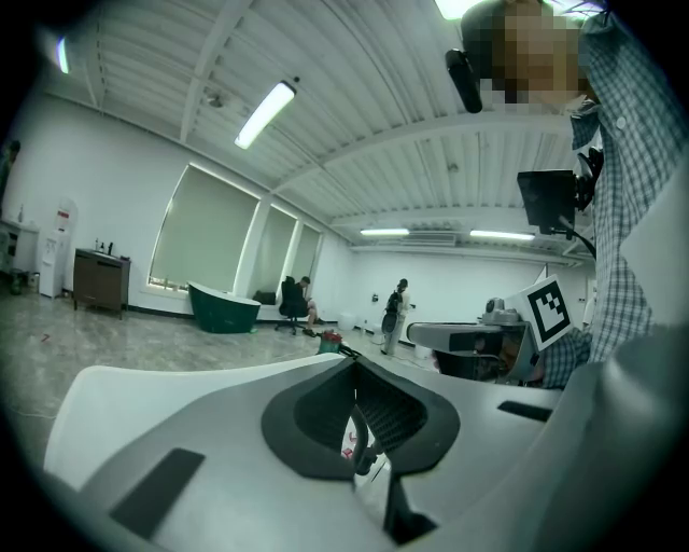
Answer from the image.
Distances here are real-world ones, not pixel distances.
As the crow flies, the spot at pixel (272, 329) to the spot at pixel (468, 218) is 14 feet.
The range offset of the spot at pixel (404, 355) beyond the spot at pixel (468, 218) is 3 feet.
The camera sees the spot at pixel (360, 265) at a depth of 16 feet.
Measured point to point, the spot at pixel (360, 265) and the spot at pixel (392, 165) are 11 feet apart.
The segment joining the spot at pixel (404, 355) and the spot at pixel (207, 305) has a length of 12 feet.
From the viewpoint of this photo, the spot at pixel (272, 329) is 10 feet away.
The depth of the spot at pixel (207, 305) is 6 feet.
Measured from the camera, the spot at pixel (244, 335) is 8 feet away.
